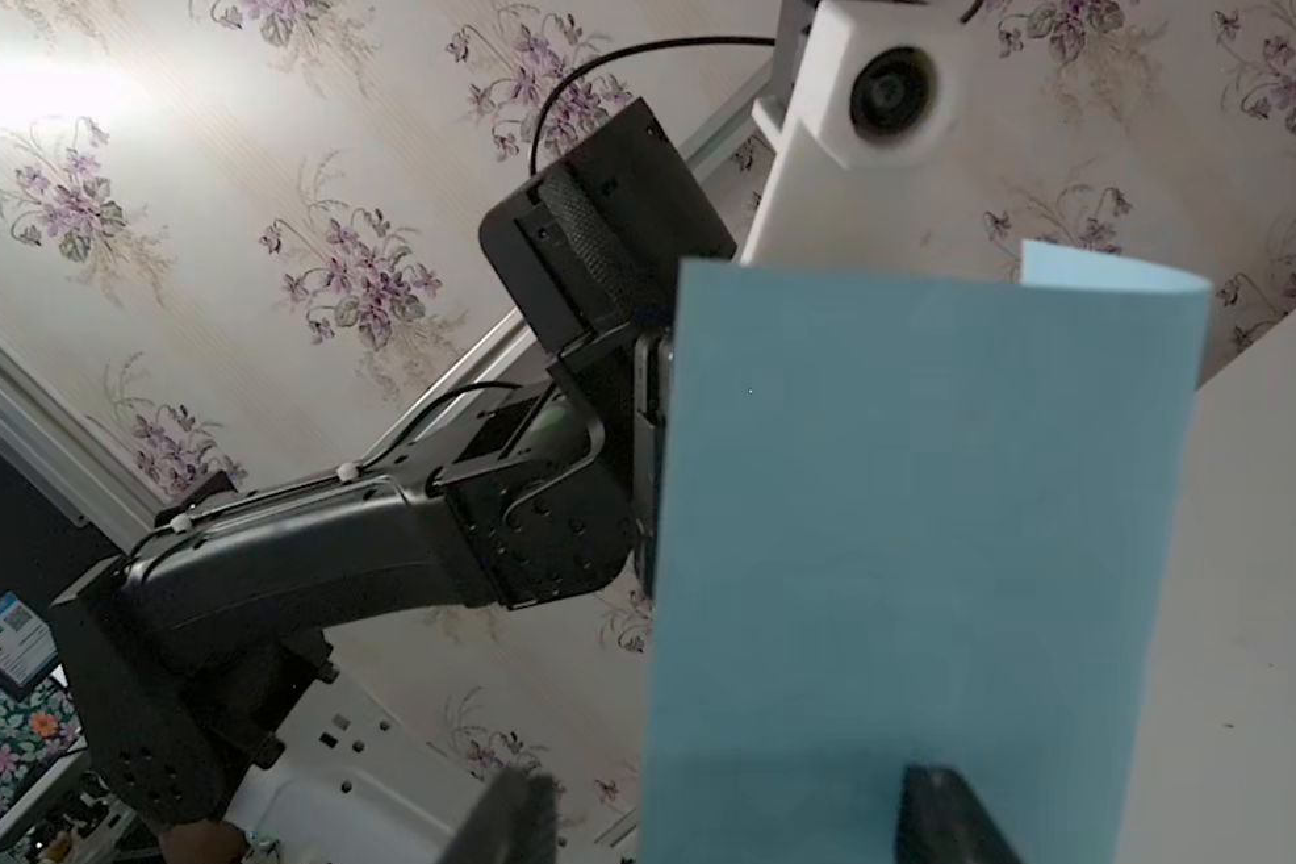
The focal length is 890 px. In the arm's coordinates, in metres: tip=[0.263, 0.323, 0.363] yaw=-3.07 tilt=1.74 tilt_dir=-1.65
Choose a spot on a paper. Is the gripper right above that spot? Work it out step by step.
Paper: pixel (899, 595)
Where the gripper would land: below the image
Error right in the image ≈ 0.032 m
Error up in the image ≈ -0.003 m
Image right, in the arm's axes = (cos(yaw), sin(yaw)) = (cos(-3.07), sin(-3.07)) = (-0.997, -0.072)
Image up, in the arm's axes = (-sin(yaw), cos(yaw)) = (0.072, -0.997)
Move = error right · image right + error up · image up = 0.032 · (-0.997, -0.072) + (-0.003) · (0.072, -0.997) = (-0.032, 0.001) m
Goal = tip + move = (0.263, 0.323) + (-0.032, 0.001) = (0.231, 0.324) m
Distance to move = √((-0.032)² + 0.001²) = 0.032 m
Lined up (within 0.02 m)? 0.032 ≥ 0.02, so no
